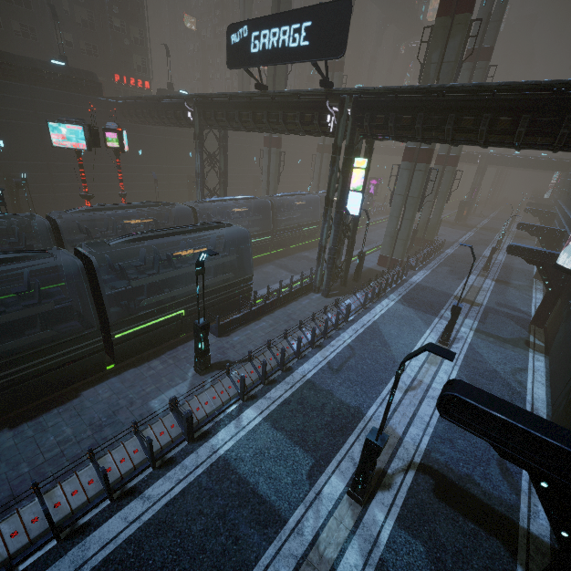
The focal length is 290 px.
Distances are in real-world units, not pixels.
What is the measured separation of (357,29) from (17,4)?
7047 centimetres

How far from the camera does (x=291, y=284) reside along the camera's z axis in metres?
18.8

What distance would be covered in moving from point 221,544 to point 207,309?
9638 millimetres

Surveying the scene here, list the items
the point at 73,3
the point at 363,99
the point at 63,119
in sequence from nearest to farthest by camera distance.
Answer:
1. the point at 363,99
2. the point at 63,119
3. the point at 73,3

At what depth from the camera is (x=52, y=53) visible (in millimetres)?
32188

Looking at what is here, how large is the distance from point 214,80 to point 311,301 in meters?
77.5

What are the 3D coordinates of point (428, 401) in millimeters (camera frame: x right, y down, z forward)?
(6074, 4947, 12351)

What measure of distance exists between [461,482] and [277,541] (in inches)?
242

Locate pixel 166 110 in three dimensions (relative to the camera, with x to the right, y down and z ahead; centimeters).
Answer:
(-1029, -1511, 2538)

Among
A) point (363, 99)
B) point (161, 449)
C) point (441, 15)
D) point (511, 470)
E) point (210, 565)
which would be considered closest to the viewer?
point (210, 565)

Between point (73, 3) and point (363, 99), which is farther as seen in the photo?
point (73, 3)

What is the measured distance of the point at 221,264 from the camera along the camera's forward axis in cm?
1864

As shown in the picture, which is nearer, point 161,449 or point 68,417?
point 161,449

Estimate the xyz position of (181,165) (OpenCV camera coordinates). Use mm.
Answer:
(-13337, -15455, 37765)

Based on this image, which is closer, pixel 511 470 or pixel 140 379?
pixel 511 470

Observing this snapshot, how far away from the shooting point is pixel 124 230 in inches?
710

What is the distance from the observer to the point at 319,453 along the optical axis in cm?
977

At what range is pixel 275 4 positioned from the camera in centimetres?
2702

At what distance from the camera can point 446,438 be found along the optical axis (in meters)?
10.8

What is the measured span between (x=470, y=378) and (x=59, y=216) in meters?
37.2

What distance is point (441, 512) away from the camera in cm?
845

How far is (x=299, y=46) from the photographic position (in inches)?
545

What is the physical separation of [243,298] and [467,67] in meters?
30.9
